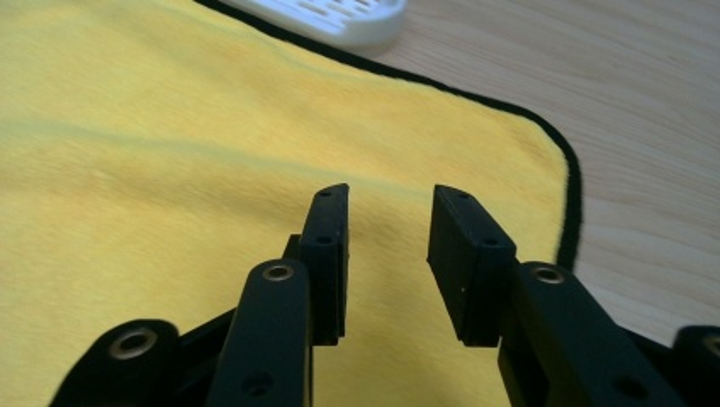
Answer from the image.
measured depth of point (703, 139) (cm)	22.0
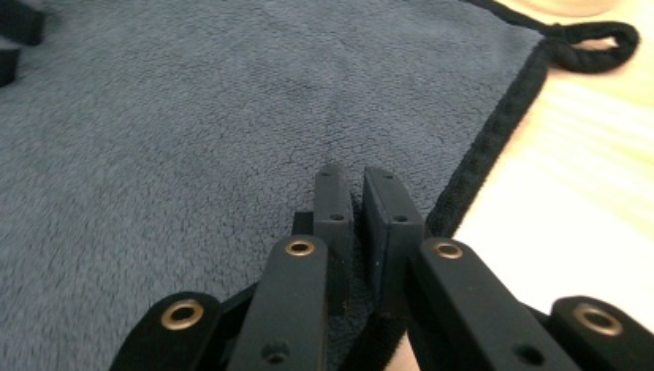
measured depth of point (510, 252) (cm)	12.1
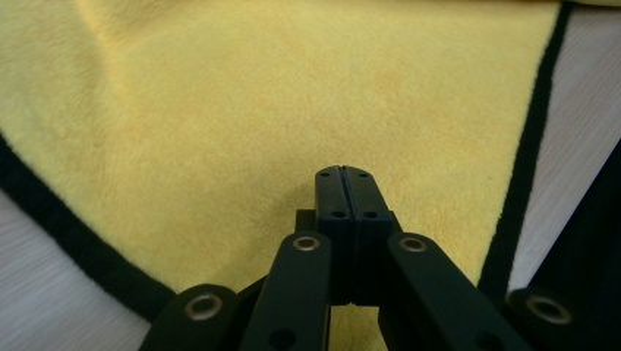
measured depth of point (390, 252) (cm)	6.9
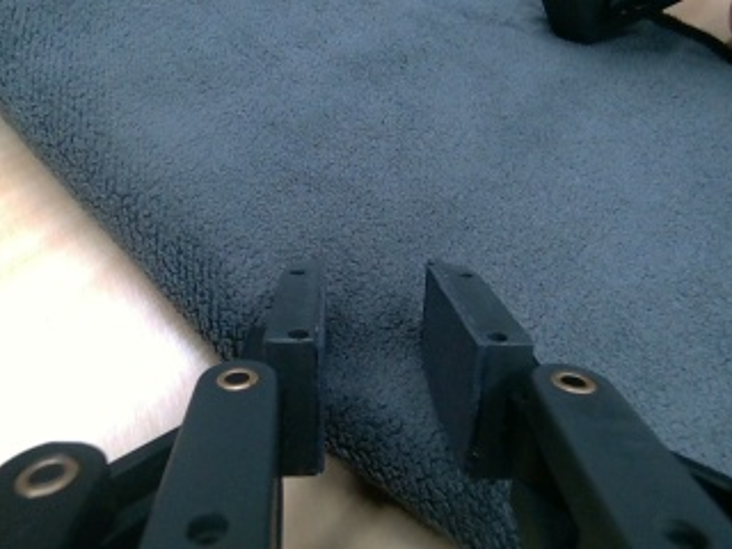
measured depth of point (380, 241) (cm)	12.9
